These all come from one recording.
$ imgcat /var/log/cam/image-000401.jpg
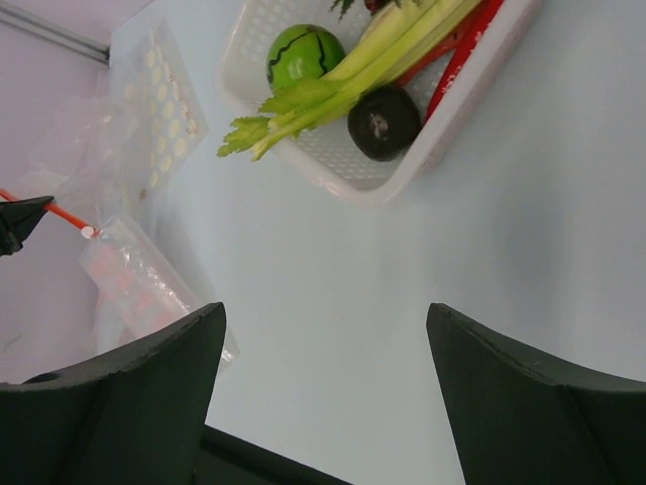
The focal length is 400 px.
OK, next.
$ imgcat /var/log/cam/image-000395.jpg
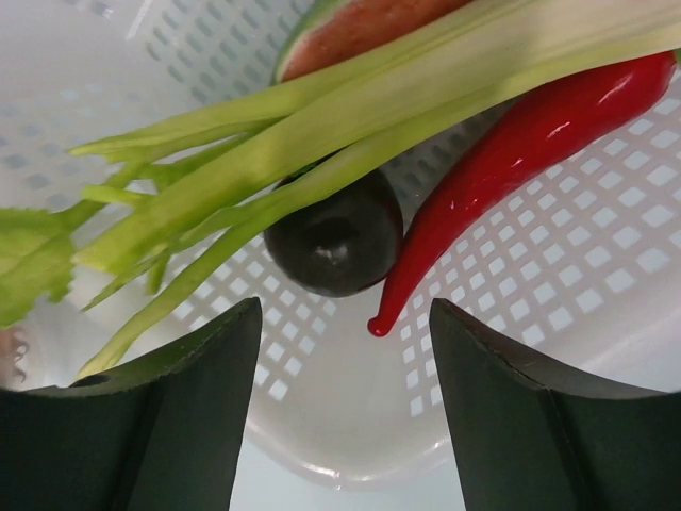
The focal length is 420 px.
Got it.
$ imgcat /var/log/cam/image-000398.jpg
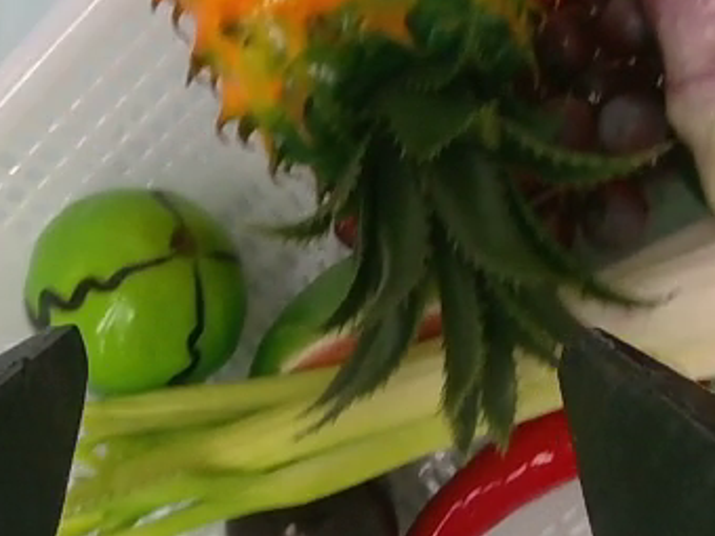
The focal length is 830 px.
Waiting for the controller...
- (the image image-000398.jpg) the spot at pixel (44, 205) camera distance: 294 mm
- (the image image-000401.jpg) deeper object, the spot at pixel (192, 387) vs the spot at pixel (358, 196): the spot at pixel (358, 196)
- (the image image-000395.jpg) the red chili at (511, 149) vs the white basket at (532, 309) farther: the red chili
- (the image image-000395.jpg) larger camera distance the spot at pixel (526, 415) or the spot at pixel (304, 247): the spot at pixel (304, 247)
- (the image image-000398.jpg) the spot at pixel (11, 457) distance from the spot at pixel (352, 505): 161 mm
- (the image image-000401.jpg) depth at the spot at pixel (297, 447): 443 mm
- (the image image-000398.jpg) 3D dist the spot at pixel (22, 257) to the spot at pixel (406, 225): 171 mm
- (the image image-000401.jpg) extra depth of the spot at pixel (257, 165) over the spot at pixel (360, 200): 221 mm
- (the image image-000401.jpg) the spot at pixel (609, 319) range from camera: 276 mm
